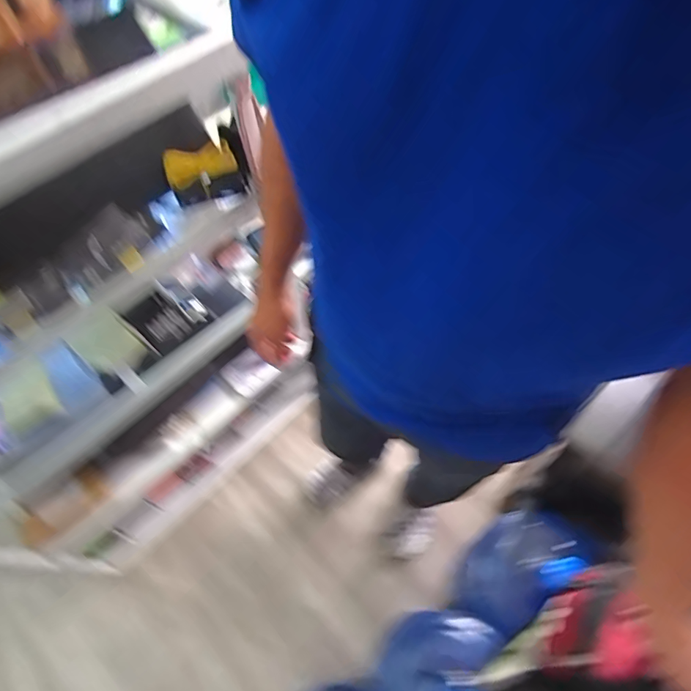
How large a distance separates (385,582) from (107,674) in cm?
71.8

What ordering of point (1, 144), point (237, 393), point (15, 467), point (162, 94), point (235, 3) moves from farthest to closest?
point (237, 393)
point (15, 467)
point (162, 94)
point (1, 144)
point (235, 3)

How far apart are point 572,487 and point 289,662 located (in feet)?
2.67

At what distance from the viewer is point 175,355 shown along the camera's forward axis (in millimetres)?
873

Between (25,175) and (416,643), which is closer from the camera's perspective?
(25,175)

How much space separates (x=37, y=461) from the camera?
2.561ft

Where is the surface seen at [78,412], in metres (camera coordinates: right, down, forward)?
(-0.524, 0.131, 0.815)

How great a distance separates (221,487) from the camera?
1253 mm

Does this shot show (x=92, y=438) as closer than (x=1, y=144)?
No

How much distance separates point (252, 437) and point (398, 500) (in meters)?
0.48

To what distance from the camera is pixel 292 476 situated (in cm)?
130.9

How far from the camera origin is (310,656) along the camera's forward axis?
105.8 cm

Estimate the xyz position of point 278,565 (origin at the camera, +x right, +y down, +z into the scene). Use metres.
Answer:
(-0.193, 0.626, 1.191)

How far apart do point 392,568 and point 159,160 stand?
1.11m

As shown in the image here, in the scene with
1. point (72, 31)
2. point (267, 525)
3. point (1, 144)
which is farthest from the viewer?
point (267, 525)

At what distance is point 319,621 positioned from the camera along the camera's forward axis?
3.626 ft

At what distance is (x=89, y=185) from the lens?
0.59 m

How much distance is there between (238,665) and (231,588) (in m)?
0.17

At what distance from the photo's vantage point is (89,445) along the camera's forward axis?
80.2 cm

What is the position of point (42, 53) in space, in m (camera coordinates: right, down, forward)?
(-0.413, -0.397, 0.562)

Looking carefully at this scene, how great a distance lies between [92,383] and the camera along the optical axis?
812 millimetres

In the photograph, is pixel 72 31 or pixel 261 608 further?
pixel 261 608

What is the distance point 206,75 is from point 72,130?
0.587 ft
